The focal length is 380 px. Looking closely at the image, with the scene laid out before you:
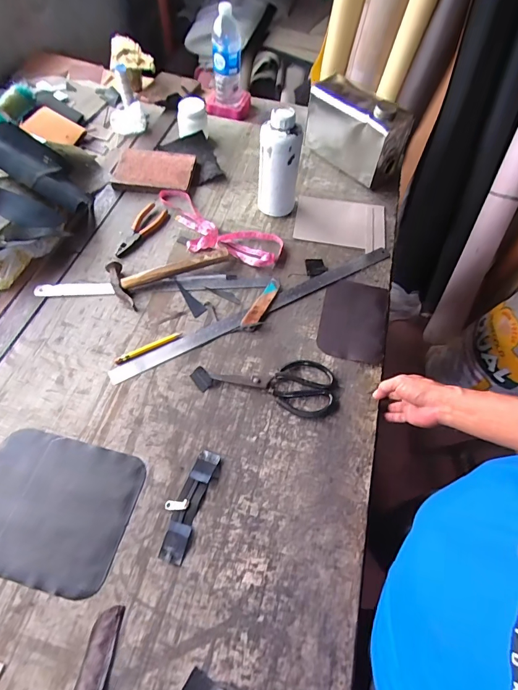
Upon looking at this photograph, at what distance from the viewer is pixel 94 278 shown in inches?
31.24

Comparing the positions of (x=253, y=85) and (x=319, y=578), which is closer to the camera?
(x=319, y=578)

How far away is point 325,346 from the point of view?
0.72 m

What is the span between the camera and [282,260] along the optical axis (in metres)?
0.83

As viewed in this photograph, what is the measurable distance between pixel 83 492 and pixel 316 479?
34.5 cm

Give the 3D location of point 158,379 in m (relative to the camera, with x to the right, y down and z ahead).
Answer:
(-0.176, 0.061, 0.675)

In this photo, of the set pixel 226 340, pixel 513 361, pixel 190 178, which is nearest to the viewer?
pixel 226 340

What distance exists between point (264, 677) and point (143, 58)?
5.042ft

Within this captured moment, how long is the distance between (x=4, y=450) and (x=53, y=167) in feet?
2.03

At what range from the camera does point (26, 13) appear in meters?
1.34

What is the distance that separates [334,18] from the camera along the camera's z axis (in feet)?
5.59

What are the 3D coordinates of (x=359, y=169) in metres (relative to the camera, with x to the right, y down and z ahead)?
(0.268, -0.469, 1.024)

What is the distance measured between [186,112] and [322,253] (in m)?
0.54

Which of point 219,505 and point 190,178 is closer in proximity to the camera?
point 219,505

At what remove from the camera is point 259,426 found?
633mm

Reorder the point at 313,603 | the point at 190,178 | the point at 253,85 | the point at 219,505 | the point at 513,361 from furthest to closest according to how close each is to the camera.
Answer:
the point at 253,85 → the point at 513,361 → the point at 190,178 → the point at 219,505 → the point at 313,603

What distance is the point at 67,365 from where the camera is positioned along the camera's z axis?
0.68 m

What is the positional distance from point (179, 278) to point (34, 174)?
392mm

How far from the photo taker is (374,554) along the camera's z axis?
819 mm

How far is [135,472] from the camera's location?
22.99 inches

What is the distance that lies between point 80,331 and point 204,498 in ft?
1.28

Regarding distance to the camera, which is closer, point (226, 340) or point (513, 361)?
point (226, 340)

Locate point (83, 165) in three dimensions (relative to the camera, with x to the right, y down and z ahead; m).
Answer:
(-0.431, -0.442, 0.942)
